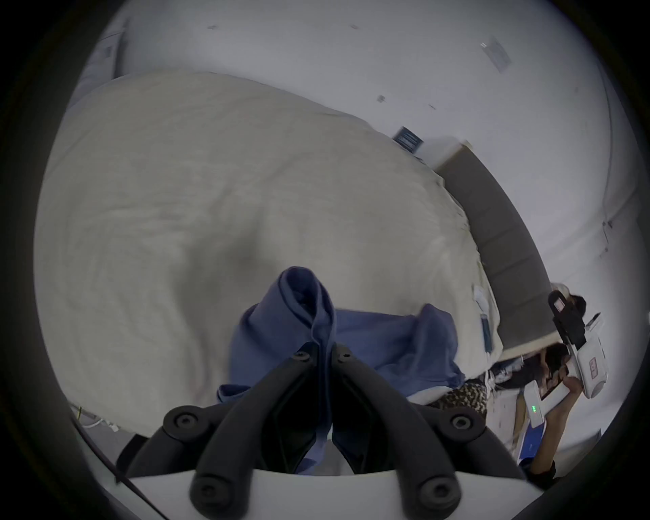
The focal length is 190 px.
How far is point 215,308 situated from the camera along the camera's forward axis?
21.4 centimetres

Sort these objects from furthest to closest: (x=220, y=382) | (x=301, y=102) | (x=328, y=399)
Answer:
(x=301, y=102) → (x=220, y=382) → (x=328, y=399)

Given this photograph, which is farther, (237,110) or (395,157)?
(395,157)

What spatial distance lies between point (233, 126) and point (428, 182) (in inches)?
33.86

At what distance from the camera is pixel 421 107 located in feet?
2.540

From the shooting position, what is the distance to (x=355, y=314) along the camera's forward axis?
0.308 m

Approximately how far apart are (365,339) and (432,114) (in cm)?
125.4

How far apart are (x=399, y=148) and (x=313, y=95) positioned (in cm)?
55.0

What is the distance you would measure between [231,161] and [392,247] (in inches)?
15.86

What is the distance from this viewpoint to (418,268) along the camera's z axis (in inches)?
18.17

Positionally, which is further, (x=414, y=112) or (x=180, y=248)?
(x=414, y=112)

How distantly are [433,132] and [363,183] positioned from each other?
3.013 feet

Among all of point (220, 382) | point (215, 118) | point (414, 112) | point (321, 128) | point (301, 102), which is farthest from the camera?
point (414, 112)

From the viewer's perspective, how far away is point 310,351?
0.315 ft

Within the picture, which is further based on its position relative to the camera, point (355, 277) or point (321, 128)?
point (321, 128)

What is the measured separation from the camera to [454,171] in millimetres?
913

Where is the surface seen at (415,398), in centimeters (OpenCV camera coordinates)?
(20.0, 30.6, 32.2)

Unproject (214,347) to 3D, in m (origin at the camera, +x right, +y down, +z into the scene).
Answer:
(-0.135, 0.105, 0.193)

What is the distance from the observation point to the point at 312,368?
0.262 ft

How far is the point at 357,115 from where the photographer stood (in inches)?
33.97

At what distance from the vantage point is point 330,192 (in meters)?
0.415

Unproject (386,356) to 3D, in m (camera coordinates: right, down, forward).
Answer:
(0.099, 0.158, 0.279)

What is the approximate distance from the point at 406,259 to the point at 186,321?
461mm
